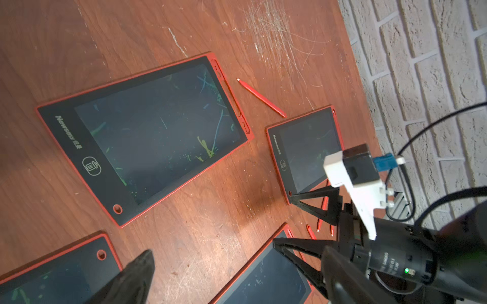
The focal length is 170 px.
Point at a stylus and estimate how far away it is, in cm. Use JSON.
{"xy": [244, 83], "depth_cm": 29.0}
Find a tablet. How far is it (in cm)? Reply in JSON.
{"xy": [141, 132], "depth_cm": 21.2}
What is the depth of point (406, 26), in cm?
41.3
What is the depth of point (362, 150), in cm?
18.8
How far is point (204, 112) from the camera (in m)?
0.253
